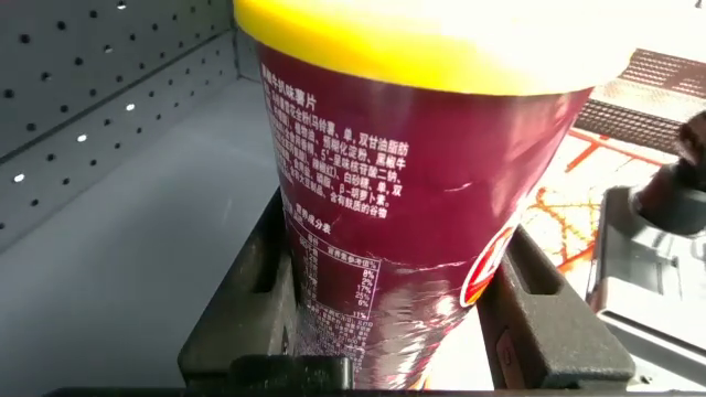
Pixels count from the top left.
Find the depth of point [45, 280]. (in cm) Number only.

21.9

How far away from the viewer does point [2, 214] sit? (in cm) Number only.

23.3

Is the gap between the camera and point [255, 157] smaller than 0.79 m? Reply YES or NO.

YES

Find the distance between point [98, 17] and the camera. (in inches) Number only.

9.9

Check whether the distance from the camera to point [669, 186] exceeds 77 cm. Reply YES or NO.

NO

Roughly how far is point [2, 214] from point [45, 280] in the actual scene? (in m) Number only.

0.058

